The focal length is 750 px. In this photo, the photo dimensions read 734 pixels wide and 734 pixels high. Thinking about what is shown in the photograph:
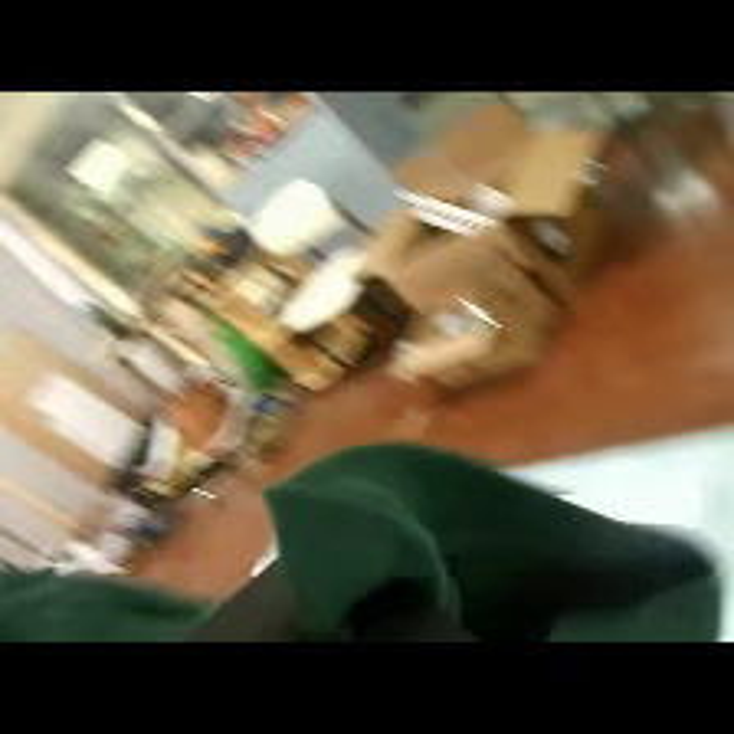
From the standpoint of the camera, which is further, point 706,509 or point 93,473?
point 93,473

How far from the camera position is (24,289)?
403.1cm

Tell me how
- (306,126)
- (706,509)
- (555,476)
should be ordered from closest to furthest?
(706,509) < (555,476) < (306,126)

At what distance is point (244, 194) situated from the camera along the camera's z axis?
156.26 inches

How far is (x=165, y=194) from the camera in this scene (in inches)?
167.14

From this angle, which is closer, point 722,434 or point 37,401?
point 722,434

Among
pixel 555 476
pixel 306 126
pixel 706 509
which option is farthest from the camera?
pixel 306 126

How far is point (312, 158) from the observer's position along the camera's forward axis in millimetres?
3847

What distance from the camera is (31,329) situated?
13.253ft

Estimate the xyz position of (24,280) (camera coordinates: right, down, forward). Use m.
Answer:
(-1.573, -0.692, 4.028)

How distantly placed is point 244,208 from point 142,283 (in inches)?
30.62

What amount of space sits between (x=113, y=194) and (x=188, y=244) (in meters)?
0.489

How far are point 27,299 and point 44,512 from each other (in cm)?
114.7

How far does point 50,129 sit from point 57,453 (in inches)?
70.13

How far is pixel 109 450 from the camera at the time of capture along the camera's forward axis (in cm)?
413.5

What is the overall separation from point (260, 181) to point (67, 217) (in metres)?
1.144

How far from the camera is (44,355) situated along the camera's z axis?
405.5 centimetres

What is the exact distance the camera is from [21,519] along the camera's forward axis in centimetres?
400.4

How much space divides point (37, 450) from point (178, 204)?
1.573m

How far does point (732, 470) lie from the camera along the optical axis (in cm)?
62.4

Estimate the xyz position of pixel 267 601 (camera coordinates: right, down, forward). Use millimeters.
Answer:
(-10, 38, 147)

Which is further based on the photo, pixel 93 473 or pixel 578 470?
pixel 93 473

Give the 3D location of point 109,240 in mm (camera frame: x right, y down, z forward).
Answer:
(-1182, -954, 4255)
